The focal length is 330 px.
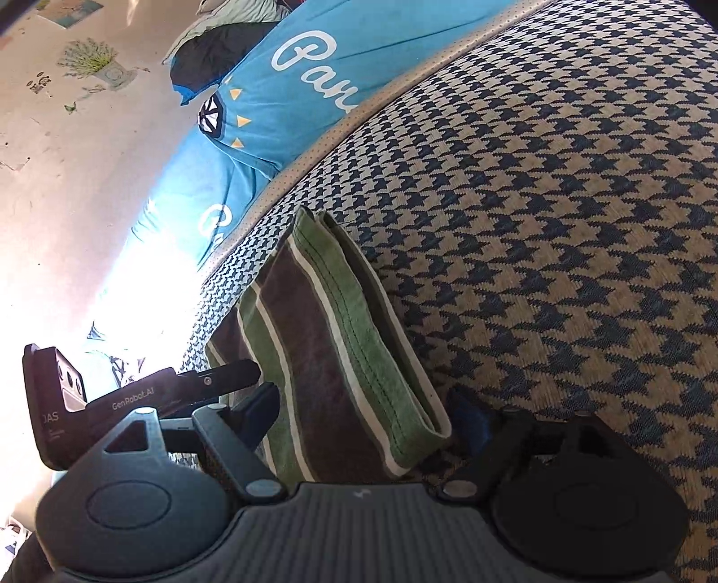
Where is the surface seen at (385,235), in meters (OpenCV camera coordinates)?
(0.018, -0.057, 0.247)

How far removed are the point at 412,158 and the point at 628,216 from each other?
18.3 cm

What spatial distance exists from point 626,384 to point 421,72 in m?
0.371

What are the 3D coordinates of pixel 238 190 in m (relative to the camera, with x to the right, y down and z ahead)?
(-0.188, -0.185, 0.464)

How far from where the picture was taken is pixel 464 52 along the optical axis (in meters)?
0.282

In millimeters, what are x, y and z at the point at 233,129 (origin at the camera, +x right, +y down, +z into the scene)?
(-181, -257, 399)

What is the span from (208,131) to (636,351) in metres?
0.531

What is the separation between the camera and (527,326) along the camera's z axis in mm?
145

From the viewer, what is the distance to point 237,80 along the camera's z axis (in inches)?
14.18

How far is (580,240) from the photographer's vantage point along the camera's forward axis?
0.459 feet

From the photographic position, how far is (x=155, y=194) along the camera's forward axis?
1.578ft

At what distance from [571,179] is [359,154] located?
22.8cm

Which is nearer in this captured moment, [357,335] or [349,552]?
[349,552]

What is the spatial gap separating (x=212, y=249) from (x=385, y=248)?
0.398 meters

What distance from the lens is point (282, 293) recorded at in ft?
0.761

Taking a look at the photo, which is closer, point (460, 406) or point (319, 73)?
point (460, 406)

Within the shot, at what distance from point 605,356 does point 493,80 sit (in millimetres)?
250

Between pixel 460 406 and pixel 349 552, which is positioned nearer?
pixel 349 552

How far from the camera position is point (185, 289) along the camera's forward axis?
59.0cm

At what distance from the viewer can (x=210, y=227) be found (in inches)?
19.96

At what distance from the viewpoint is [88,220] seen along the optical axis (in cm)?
84.8

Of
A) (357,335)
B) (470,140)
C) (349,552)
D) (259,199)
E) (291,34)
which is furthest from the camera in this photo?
(259,199)

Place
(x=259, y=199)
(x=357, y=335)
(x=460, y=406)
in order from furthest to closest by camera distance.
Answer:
(x=259, y=199), (x=357, y=335), (x=460, y=406)
